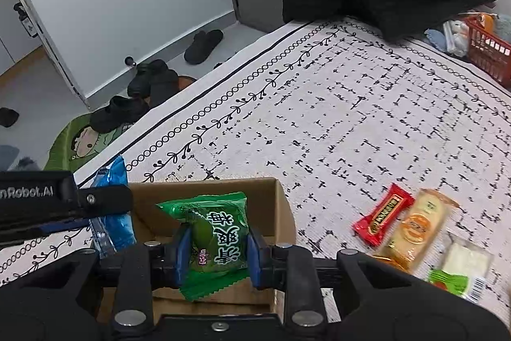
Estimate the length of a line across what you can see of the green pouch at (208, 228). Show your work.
True size: about 4.3 cm
Edge pixels: (200, 195), (224, 287)
Size in the image = sqrt((224 - 200)^2 + (287 - 195)^2) = 95 px
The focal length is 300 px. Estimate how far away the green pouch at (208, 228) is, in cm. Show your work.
Distance from the camera = focal length * true size / size in the image = 300 * 4.3 / 95 = 13.6 cm
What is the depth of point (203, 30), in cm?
147.6
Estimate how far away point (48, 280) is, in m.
0.074
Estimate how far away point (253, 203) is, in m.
0.248
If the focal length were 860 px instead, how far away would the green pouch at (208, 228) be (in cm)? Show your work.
Distance from the camera = focal length * true size / size in the image = 860 * 4.3 / 95 = 38.9 cm
